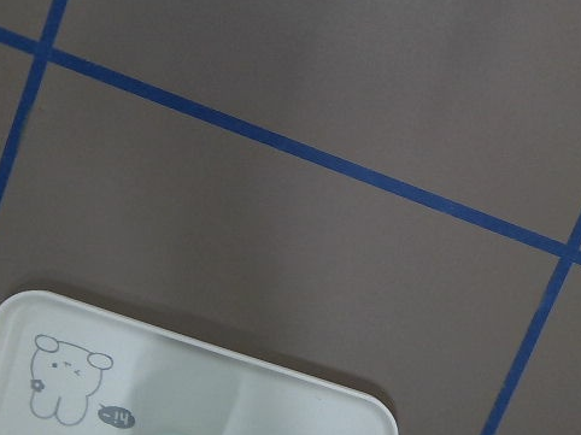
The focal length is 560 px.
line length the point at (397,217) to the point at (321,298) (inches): 3.2
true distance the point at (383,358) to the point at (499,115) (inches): 7.7
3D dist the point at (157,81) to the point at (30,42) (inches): 3.6
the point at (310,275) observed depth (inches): 16.0
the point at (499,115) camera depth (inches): 15.5
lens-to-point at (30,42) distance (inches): 15.5
